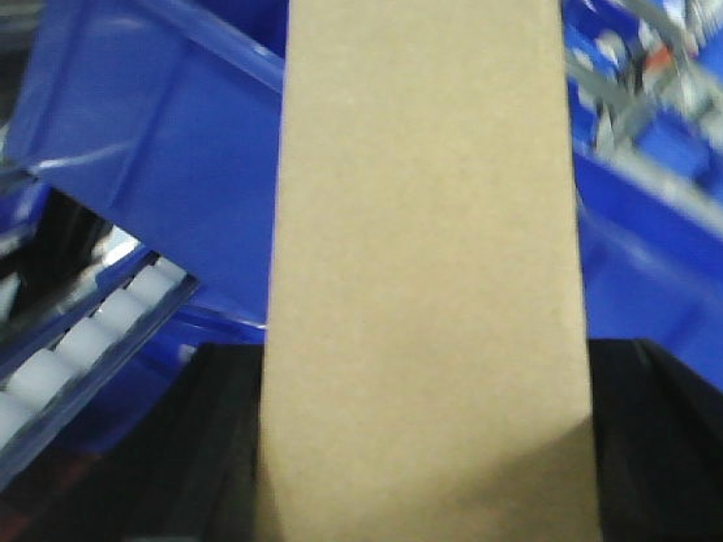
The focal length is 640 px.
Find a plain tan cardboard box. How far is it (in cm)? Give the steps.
Pixel: (426, 391)
Edge pixels: (278, 229), (575, 229)
Span in pixels = 575 - 278 = 297 px
Real span ~ 4.6 cm
Distance = focal length * real span / span in pixels = 640 * 4.6 / 297 = 9.9 cm
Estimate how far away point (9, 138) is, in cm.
42.8
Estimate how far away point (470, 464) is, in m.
0.089
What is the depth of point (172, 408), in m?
0.086
